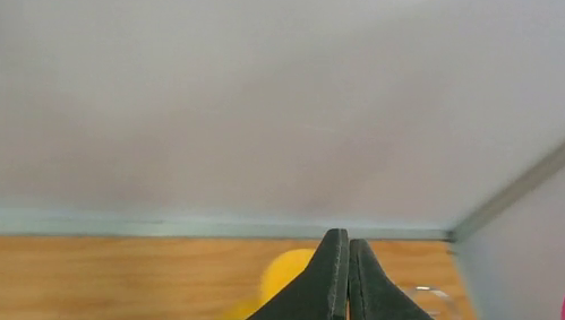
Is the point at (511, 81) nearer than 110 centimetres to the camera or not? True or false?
true
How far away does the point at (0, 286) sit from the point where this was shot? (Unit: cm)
approx. 60.2 centimetres
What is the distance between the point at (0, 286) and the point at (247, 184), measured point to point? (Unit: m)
approx. 0.318 metres
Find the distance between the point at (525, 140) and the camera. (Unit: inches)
approx. 30.3 inches
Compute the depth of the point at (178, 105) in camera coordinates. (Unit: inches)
approx. 22.2 inches
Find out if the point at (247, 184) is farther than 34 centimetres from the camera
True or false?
true
